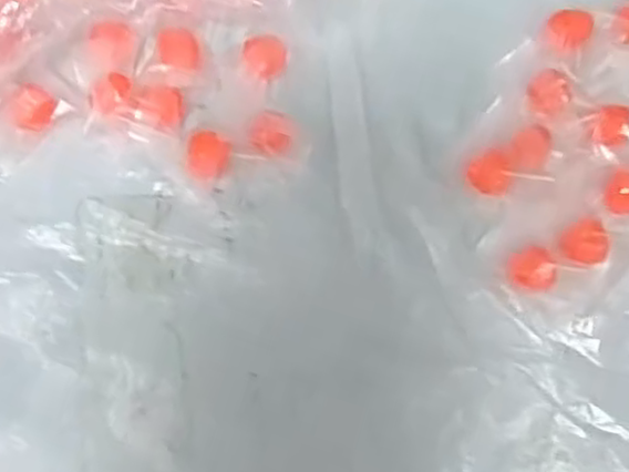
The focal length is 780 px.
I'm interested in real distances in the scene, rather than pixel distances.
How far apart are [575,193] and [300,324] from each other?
0.447 ft

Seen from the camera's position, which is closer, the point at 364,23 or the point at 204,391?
the point at 204,391

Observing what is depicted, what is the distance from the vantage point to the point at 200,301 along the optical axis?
352 millimetres

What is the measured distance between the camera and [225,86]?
1.215 ft

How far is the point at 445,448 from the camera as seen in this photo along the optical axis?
34.4 cm

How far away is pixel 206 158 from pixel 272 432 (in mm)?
127

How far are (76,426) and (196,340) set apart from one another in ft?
0.208

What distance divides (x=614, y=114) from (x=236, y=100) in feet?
0.575

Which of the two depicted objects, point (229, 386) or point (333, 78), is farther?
point (333, 78)

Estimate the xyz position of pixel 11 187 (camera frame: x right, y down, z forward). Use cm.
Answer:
(-14.3, -2.3, 36.2)

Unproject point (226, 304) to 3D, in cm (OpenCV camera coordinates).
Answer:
(-4.0, 3.1, 35.0)

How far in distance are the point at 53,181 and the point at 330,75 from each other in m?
0.140

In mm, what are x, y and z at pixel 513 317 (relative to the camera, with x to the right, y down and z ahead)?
(88, 36, 354)

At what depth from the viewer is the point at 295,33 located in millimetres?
379

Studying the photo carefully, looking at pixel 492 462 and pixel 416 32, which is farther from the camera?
pixel 416 32

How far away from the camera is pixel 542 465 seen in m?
0.341

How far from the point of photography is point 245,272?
354 mm

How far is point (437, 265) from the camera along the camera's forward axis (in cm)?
35.7

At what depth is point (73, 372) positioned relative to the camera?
0.341m

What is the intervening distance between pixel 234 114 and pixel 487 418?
0.181 meters

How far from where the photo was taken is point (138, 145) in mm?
365
